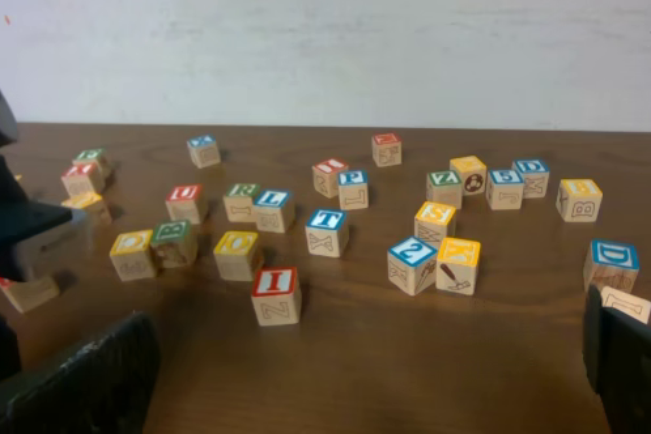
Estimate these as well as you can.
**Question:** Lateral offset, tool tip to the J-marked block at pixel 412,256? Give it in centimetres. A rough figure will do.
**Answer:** right: 3

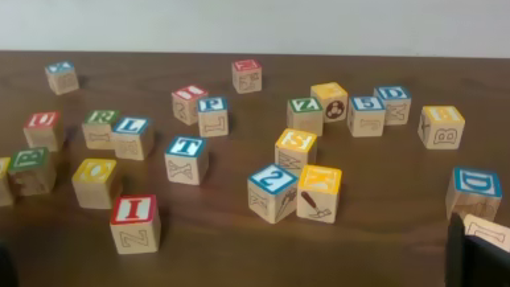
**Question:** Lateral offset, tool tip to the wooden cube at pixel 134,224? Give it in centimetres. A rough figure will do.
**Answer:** left: 7

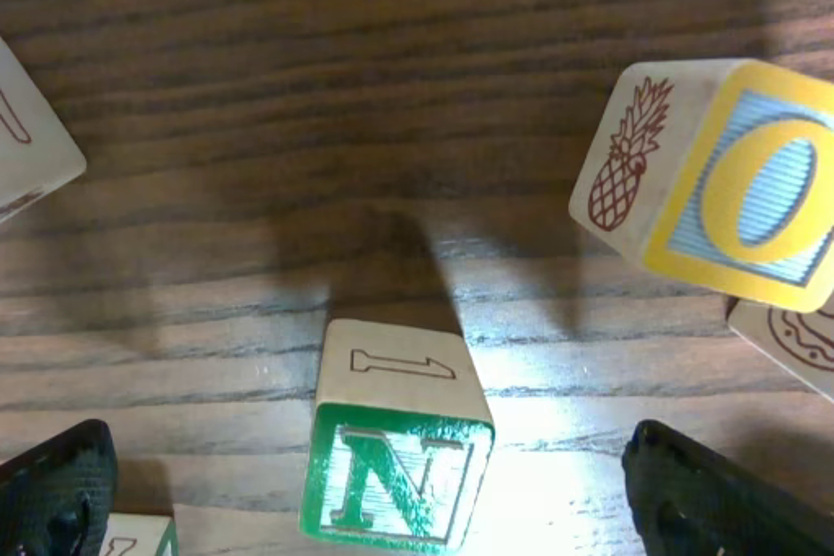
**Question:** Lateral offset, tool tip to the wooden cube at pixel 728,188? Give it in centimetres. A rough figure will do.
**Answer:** right: 5

